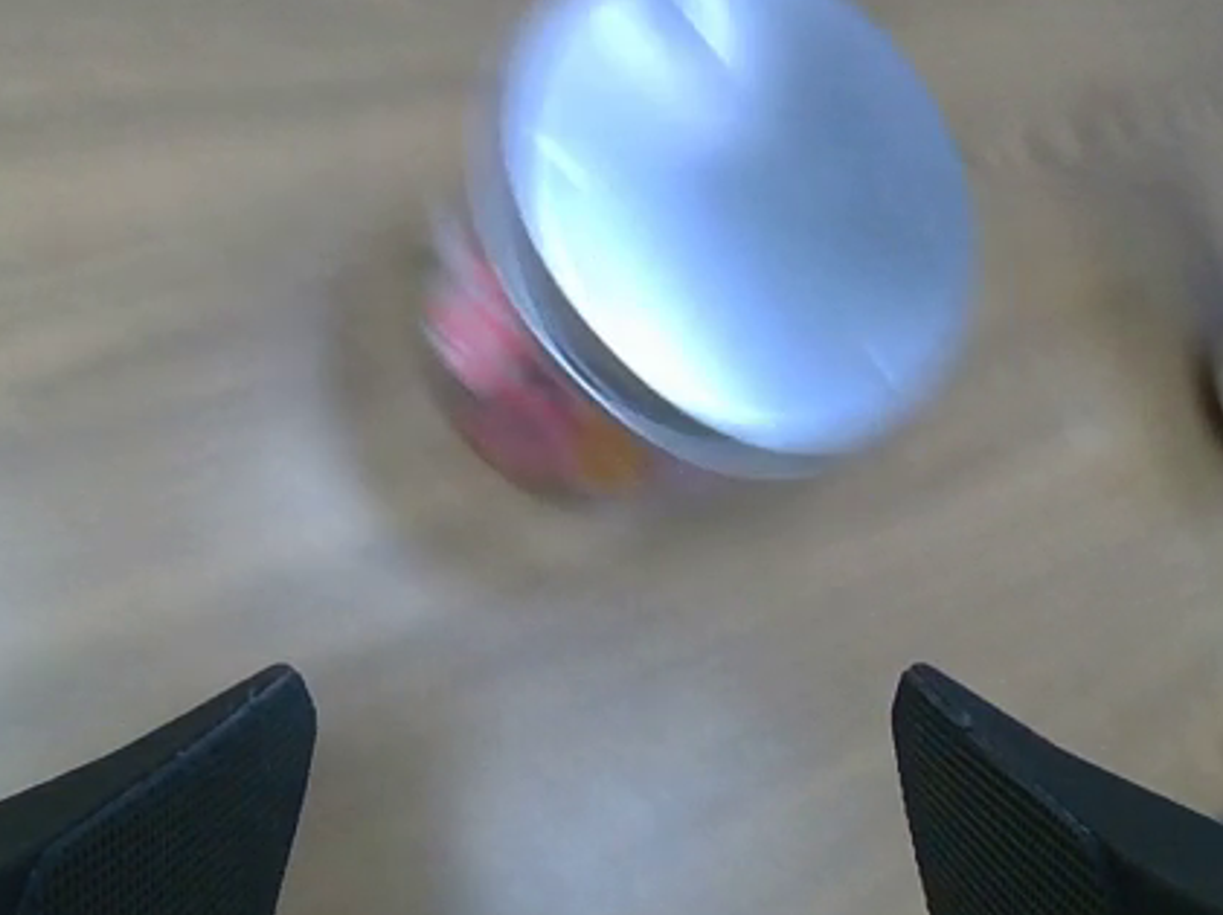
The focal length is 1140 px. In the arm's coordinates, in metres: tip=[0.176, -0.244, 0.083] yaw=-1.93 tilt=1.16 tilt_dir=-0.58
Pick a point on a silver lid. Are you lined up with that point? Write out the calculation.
Silver lid: at (736, 184)
Spot straight below the gripper: (438, 733)
Gap right in the picture ≈ 0.023 m
Gap up in the picture ≈ 0.080 m
Picture right, in the arm's axes = (cos(yaw), sin(yaw)) = (cos(-1.93), sin(-1.93)) = (-0.352, -0.936)
Picture up, in the arm's axes = (-sin(yaw), cos(yaw)) = (0.936, -0.352)
Move = gap right · picture right + gap up · picture up = 0.023 · (-0.352, -0.936) + 0.080 · (0.936, -0.352) = (0.067, -0.050) m
Goal = tip + move = (0.176, -0.244) + (0.067, -0.050) = (0.243, -0.294) m
Length of the move = √(0.067² + (-0.050)²) = 0.084 m
Lined up (within 0.02 m)? 0.084 ≥ 0.02, so no
